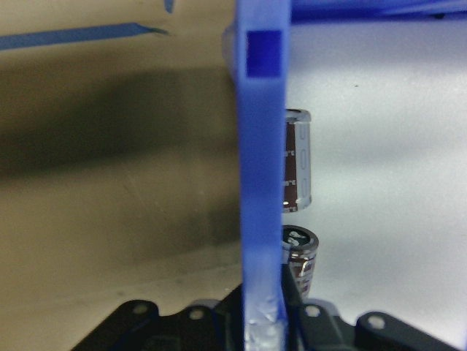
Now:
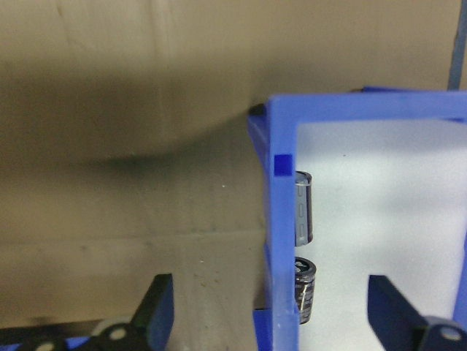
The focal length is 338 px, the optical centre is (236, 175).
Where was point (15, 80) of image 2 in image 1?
out of view
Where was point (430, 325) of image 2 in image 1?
on the gripper
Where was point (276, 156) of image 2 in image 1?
moved
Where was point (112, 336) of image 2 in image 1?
on the gripper
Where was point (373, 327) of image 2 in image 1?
on the gripper
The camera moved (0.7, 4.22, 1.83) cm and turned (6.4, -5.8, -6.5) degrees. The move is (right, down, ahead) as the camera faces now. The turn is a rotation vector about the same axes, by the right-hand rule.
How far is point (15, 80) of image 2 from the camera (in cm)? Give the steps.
Match in image 1: out of view, so can't triangulate
Depth ≈ 25.3 cm
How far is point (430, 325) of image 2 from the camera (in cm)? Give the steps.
Match in image 1: it moves with the camera, so can't triangulate
Depth ≈ 10.6 cm
